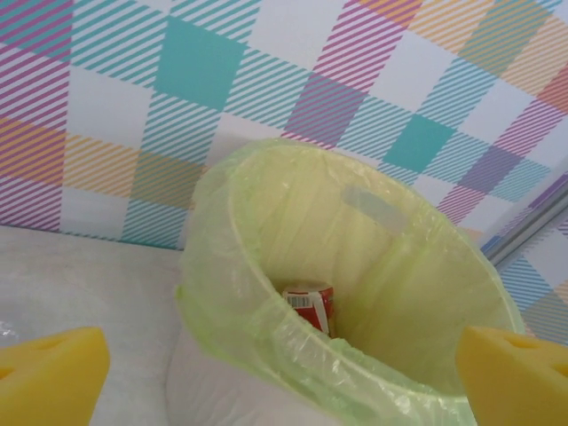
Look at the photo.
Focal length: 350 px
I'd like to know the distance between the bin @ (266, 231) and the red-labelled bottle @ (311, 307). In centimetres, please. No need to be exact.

11 centimetres.

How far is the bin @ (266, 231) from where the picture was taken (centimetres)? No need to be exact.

42 centimetres.

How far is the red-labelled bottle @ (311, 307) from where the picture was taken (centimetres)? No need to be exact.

43 centimetres.

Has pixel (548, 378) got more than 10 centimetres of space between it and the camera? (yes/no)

No.

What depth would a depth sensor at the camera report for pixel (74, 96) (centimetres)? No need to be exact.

40 centimetres.

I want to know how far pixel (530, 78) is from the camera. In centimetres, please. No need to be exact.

50 centimetres.

